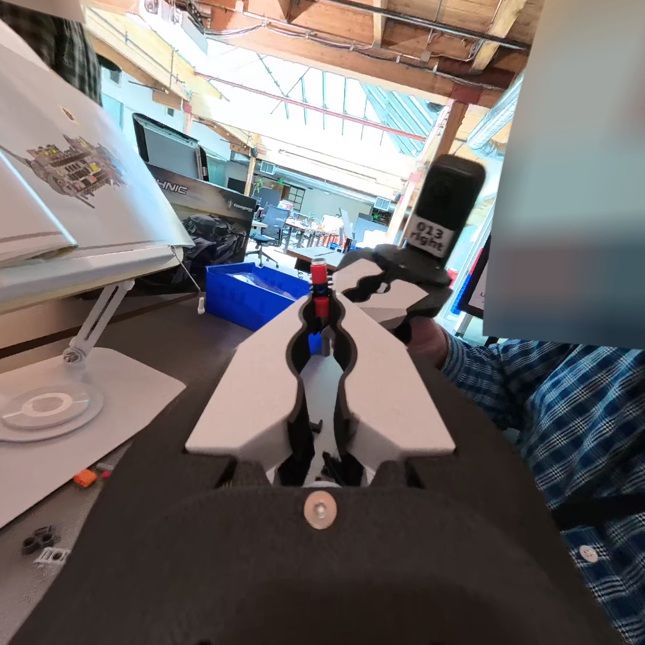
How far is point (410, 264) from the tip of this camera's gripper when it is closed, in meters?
0.119

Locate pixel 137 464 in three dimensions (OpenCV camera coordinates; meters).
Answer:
(-0.041, 0.032, 0.060)

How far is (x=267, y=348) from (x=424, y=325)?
21.0 centimetres

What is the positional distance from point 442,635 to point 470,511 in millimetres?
21

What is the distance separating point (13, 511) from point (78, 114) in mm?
366

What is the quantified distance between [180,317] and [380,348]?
547 millimetres

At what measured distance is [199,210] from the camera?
0.602 meters

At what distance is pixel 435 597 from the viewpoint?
0.130 feet

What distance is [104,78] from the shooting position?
4.875 metres

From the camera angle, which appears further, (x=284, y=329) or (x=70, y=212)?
(x=70, y=212)

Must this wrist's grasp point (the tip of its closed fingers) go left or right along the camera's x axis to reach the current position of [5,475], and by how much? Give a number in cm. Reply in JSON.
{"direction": "left", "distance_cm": 24.9}

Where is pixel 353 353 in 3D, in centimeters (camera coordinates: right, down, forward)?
(1.1, 1.1, 9.2)

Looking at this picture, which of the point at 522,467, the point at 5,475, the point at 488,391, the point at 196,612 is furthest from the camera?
the point at 488,391

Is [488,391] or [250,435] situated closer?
[250,435]

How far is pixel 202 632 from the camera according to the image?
1.46 inches

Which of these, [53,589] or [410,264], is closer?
[53,589]

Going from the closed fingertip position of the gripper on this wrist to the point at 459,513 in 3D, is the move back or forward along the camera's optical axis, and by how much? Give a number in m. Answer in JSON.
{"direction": "back", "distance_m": 0.103}

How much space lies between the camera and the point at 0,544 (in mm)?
180

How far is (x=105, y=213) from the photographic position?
254mm

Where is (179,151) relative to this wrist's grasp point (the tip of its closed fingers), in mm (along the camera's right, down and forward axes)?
(-416, -482, 636)

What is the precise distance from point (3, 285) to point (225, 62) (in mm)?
6209

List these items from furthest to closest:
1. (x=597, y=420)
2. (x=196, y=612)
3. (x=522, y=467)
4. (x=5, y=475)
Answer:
(x=597, y=420) → (x=5, y=475) → (x=522, y=467) → (x=196, y=612)

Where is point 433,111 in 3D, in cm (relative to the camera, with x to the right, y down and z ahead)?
(159.7, -303.2, 388.0)

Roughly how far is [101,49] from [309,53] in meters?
3.777

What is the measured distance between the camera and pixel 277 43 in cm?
359.1

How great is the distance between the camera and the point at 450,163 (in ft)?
0.661

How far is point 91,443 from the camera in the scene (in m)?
0.255
